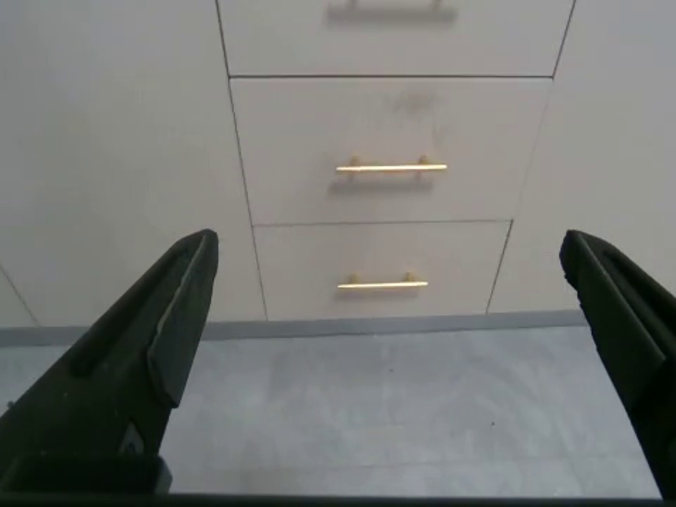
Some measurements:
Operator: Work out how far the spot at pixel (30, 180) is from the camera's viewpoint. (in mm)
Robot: about 649mm
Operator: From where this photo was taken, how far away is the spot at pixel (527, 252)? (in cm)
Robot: about 79.3cm
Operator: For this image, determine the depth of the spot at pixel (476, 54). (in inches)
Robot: about 22.3in
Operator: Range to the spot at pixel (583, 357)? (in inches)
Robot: about 35.0in
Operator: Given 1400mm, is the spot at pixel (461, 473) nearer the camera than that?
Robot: yes
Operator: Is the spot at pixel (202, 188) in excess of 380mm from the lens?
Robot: yes
